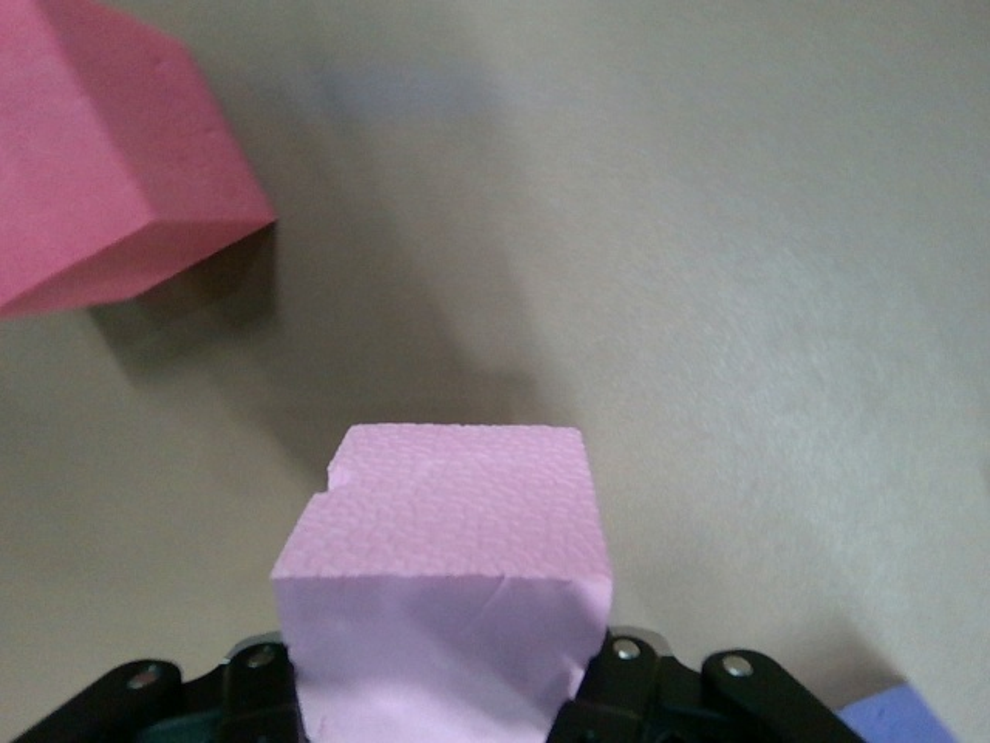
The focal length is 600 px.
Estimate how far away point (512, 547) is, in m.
0.11
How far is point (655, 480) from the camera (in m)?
0.20
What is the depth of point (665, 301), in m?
0.19
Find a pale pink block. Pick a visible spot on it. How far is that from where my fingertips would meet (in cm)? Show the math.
Where the fingertips would meet: pixel (459, 592), depth: about 16.4 cm
Pale pink block: pixel (444, 576), depth: about 10.2 cm
Forward = object depth - fingertip depth = 10.2 - 16.4 = -6.2 cm
Right of the fingertips: about 0.2 cm
Down from the fingertips: about -2.5 cm
Distance = sqrt(forward^2 + right^2 + down^2) = sqrt((-6.2)^2 + 0.2^2 + (-2.5)^2) = 6.7 cm
